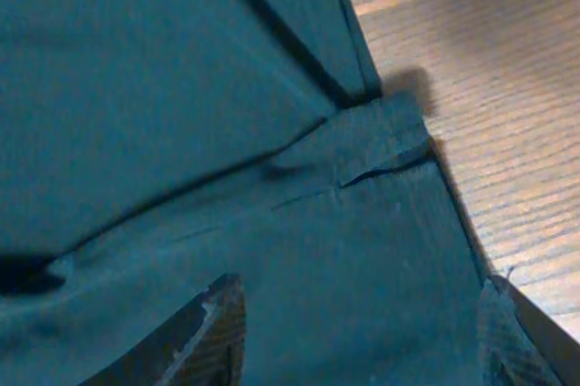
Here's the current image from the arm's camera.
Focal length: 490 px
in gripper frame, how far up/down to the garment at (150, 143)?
45 mm down.
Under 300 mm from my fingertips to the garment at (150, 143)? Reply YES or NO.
YES.
